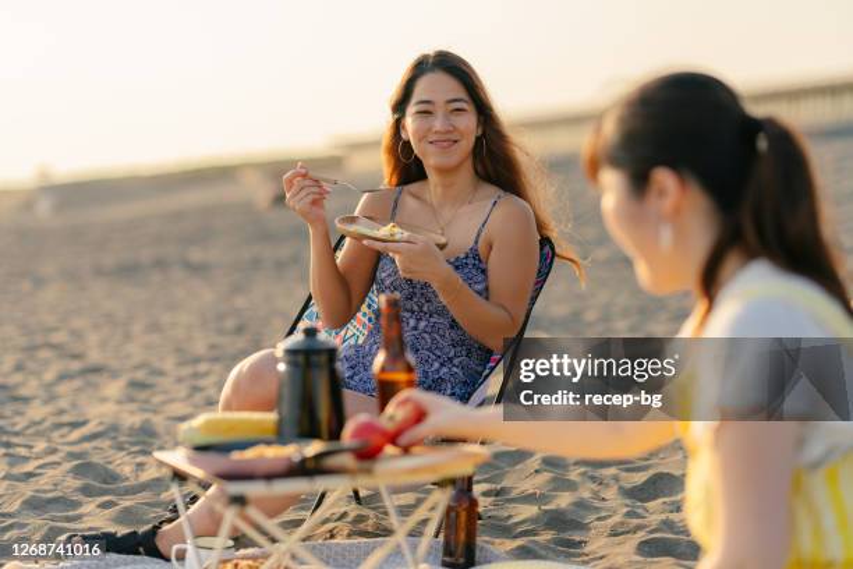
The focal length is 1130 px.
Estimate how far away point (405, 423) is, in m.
2.326
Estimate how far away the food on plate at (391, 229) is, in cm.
371.1
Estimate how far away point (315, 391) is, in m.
2.455
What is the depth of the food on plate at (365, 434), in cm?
227.0
